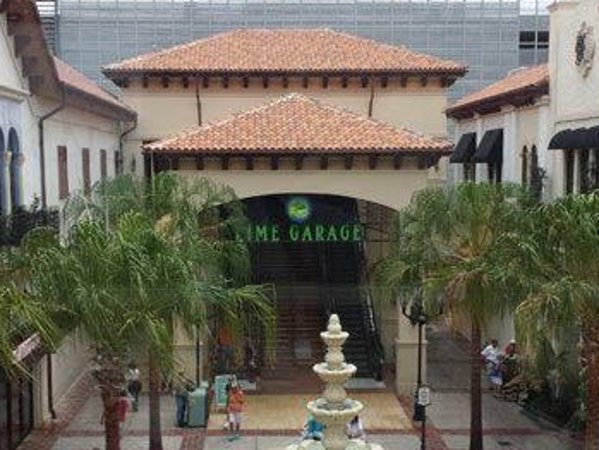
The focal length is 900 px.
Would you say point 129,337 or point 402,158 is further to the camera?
point 402,158

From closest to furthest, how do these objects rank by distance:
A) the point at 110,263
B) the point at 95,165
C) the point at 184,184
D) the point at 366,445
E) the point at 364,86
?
the point at 110,263 < the point at 366,445 < the point at 184,184 < the point at 95,165 < the point at 364,86

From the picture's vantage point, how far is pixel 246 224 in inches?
784

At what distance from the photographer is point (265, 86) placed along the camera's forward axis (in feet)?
97.5

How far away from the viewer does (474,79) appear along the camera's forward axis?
2986 cm

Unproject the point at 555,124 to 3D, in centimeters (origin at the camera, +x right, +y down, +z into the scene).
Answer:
(579, -227, 2054)

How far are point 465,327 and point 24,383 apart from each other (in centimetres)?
1107

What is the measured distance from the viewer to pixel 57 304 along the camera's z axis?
34.9ft

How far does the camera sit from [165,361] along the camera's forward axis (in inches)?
420

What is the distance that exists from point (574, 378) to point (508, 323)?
5.18 m

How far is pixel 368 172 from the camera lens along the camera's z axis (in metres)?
22.0

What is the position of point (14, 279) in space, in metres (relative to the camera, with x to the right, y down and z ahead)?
(-4.03, 0.77, 12.67)

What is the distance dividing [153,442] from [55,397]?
475 cm

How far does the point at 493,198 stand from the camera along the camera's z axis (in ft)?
52.2

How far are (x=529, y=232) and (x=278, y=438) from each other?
851 cm

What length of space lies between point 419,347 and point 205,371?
5.36 m

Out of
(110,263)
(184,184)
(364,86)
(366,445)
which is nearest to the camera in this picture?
(110,263)

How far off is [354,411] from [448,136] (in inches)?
788

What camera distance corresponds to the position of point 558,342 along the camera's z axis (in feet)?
41.1

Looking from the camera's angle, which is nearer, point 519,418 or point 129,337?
point 129,337

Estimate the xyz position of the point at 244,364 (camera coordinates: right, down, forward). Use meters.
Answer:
(-1.42, 3.62, 23.11)

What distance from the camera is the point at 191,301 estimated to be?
1069 centimetres

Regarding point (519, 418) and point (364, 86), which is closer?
point (519, 418)
